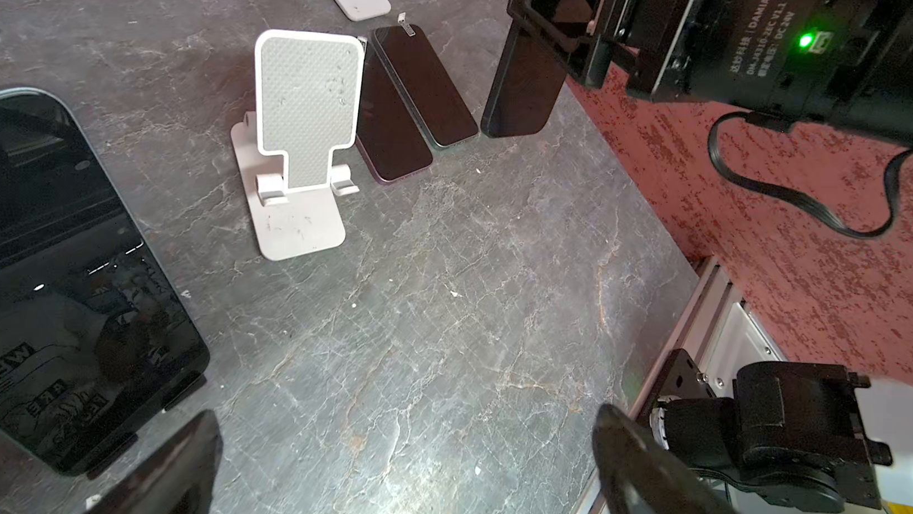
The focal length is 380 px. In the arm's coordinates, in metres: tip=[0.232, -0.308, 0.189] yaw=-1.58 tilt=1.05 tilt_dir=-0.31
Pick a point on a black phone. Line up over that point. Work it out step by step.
Black phone: pixel (524, 73)
Spot straight below the gripper: (279, 432)
Gap right in the picture ≈ 0.106 m
Gap up in the picture ≈ 0.200 m
Picture right, in the arm's axes = (cos(yaw), sin(yaw)) = (cos(-1.58), sin(-1.58)) = (-0.009, -1.000)
Picture up, in the arm's axes = (-sin(yaw), cos(yaw)) = (1.000, -0.009)
Move = gap right × picture right + gap up × picture up = 0.106 × (-0.009, -1.000) + 0.200 × (1.000, -0.009) = (0.199, -0.108) m
Goal = tip + move = (0.232, -0.308) + (0.199, -0.108) = (0.431, -0.416) m
Length of the move = √(0.199² + (-0.108)²) = 0.226 m
Already lined up (within 0.02 m)? 0.226 ≥ 0.02, so no
